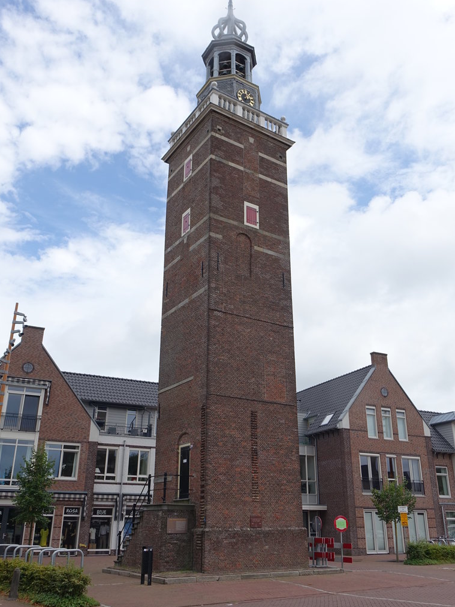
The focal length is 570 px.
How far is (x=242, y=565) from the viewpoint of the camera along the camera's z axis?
2117 cm

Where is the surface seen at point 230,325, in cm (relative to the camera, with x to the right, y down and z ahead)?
(13, 93, 2445)

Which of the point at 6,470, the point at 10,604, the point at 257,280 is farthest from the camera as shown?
the point at 6,470

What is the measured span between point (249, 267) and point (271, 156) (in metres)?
6.78

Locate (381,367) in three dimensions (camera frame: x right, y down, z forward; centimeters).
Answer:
(1104, 461, 4063)

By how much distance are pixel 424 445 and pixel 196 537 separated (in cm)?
2460

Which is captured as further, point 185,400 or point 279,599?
point 185,400

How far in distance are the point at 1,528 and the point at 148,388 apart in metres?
13.8

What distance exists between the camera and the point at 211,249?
25175mm

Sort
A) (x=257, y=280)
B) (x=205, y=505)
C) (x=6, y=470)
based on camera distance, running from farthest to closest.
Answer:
1. (x=6, y=470)
2. (x=257, y=280)
3. (x=205, y=505)

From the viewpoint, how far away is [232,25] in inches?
1324

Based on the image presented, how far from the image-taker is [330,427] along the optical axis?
3777cm

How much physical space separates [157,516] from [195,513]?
4.88 ft

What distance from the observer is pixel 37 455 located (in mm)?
29420

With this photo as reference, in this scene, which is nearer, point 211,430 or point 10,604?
point 10,604

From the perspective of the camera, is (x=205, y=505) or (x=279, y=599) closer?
(x=279, y=599)

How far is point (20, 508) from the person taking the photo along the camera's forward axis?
95.9 feet

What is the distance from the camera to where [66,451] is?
116 ft

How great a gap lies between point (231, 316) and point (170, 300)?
14.5 ft

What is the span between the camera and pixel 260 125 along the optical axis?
29.1 metres

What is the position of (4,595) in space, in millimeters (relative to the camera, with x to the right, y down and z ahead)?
(-5739, 7524, 14916)

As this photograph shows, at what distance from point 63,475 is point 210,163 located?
824 inches

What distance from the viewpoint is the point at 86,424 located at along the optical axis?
120 feet
